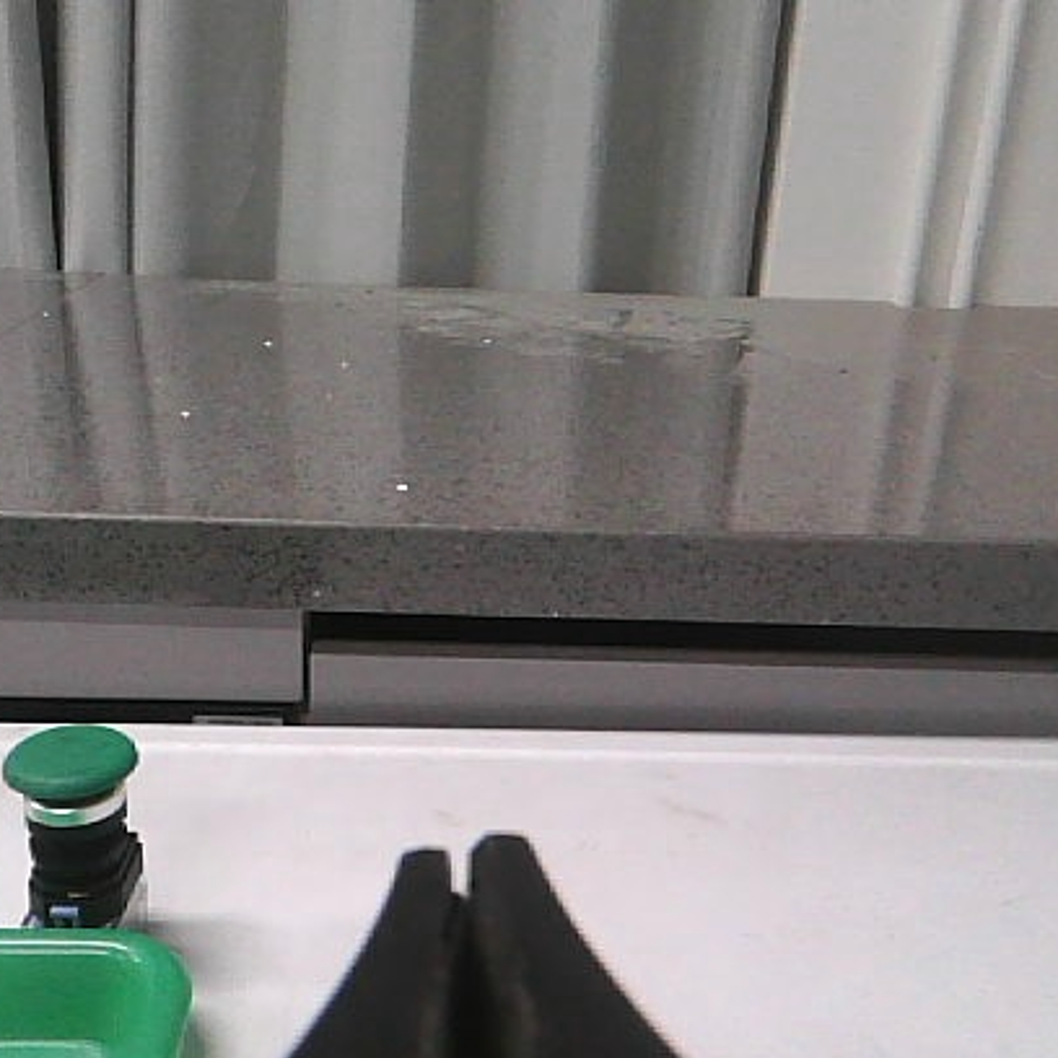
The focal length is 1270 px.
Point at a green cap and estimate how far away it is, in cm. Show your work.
Position in the image: (63, 763)
Edge pixels: (3, 764), (136, 764)
Apparent size = 136 - 3 = 133 px
True size ≈ 3.8 cm
Distance = focal length * true size / apparent size = 1270 * 3.8 / 133 = 36.3 cm
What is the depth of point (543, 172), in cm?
109.7
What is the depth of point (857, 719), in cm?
58.3
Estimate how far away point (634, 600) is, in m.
0.538
